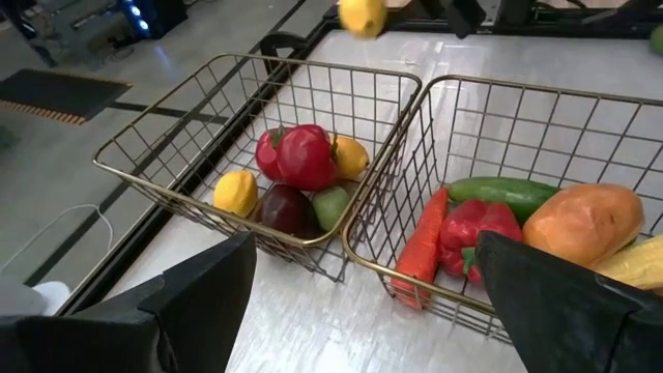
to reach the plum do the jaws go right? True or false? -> False
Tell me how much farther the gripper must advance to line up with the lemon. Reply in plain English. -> 26.1 cm from the fingertips.
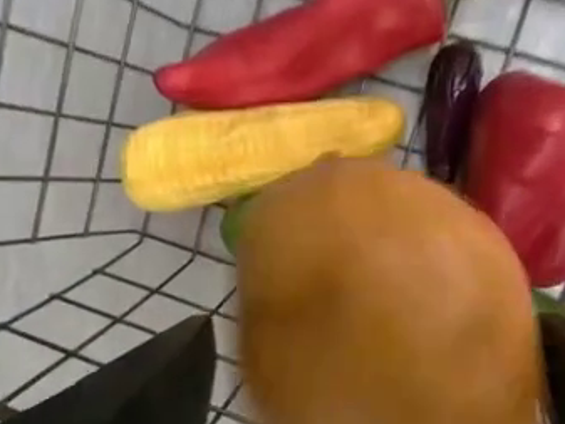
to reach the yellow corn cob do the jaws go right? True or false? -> False
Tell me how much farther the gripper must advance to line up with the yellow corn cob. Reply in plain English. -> 11.2 cm from the fingertips.
